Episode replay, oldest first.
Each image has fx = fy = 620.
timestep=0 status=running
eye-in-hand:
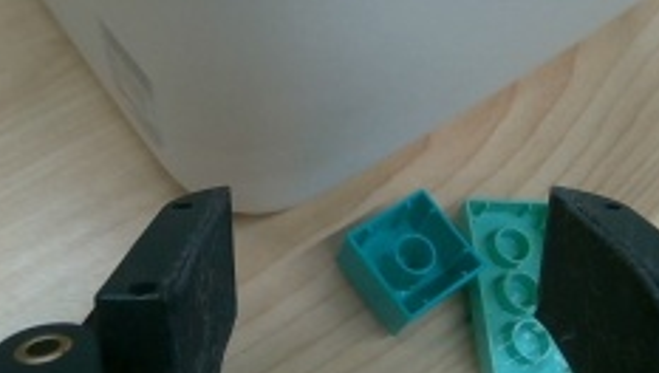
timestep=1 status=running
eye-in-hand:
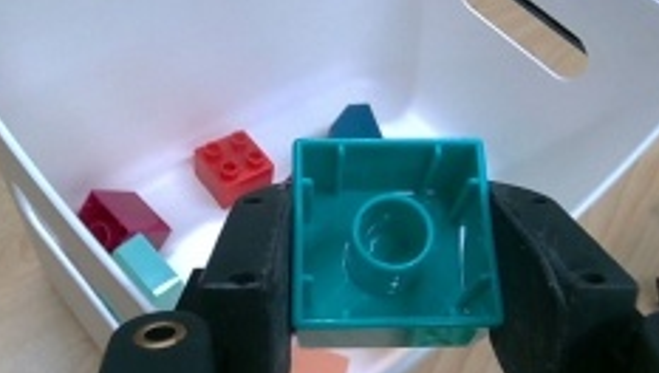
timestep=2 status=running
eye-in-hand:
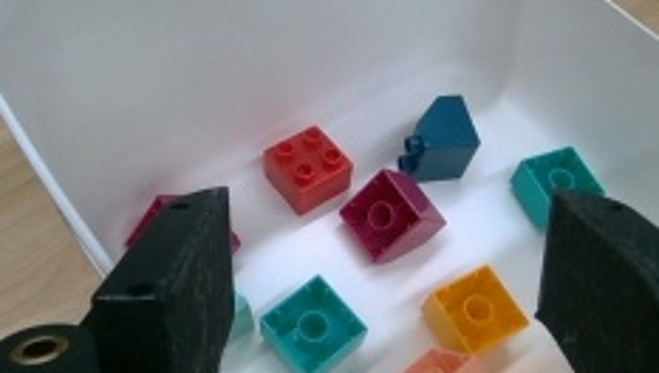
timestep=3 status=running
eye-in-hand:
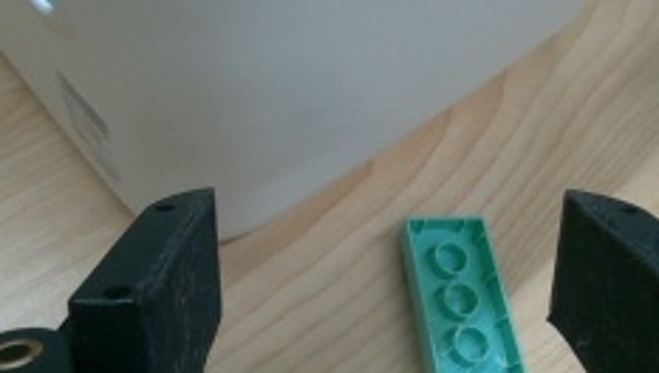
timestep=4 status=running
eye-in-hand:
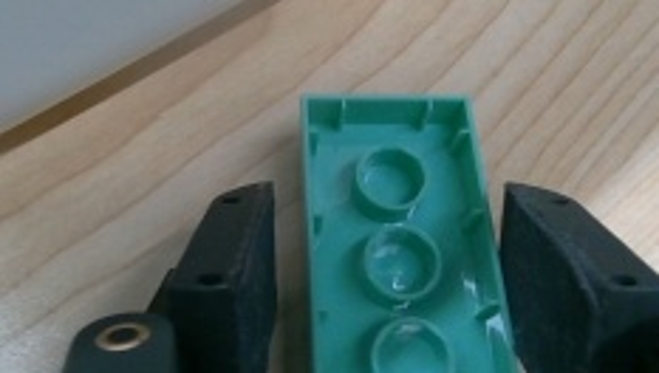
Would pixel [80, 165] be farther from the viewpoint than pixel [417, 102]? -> yes
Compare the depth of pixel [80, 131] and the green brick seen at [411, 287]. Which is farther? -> pixel [80, 131]
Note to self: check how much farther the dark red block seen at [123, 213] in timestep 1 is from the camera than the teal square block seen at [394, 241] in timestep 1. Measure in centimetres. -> ~17.7 centimeters
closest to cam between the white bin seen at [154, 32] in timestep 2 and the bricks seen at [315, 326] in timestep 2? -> the white bin
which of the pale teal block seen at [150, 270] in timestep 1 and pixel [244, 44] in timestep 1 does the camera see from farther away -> pixel [244, 44] in timestep 1
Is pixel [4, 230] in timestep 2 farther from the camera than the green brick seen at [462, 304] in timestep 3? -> yes
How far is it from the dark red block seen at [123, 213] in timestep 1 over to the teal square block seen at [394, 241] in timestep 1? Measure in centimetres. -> ~20.6 centimeters
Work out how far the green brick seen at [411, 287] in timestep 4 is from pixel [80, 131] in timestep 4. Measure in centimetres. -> ~7.4 centimeters
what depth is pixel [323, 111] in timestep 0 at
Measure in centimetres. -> ~15.0 centimeters
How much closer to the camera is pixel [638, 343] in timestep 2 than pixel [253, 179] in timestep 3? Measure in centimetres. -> 10.2 centimeters
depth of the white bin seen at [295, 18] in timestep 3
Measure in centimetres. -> ~12.5 centimeters
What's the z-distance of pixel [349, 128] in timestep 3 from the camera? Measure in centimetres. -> ~19.5 centimeters
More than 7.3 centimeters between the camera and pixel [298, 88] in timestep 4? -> yes
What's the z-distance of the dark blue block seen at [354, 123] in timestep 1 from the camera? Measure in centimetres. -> ~34.3 centimeters
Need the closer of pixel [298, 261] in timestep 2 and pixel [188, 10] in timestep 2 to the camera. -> pixel [188, 10] in timestep 2
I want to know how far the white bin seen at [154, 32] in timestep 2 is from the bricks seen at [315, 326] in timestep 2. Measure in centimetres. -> ~13.0 centimeters
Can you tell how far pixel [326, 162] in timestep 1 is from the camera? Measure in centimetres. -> ~10.6 centimeters
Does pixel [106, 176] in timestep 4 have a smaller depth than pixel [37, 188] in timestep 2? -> yes
